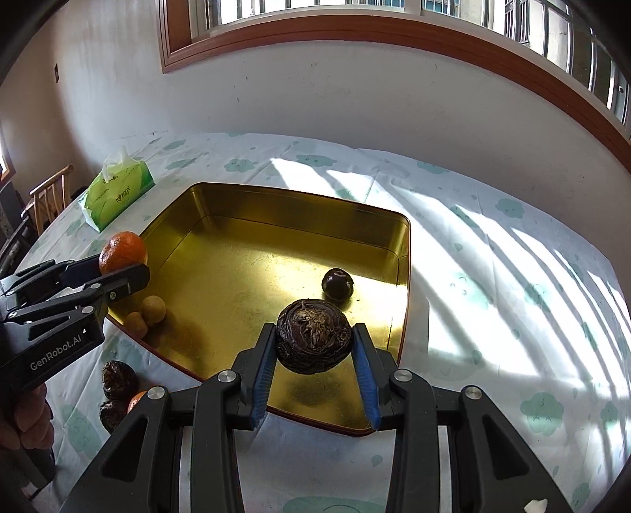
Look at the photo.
Exceeds 20 mm in width: the dark wrinkled fruit at pixel (314, 336)?
1: No 2: Yes

2

From where this photo was taken, how far away is the small dark round fruit at pixel (337, 284)?
1: 70 mm 2: 43 mm 3: 116 mm 4: 191 mm

4

Between the dark wrinkled fruit at pixel (314, 336) and the tablecloth at pixel (493, 276), which is at greater depth?
1: the tablecloth 2: the dark wrinkled fruit

1

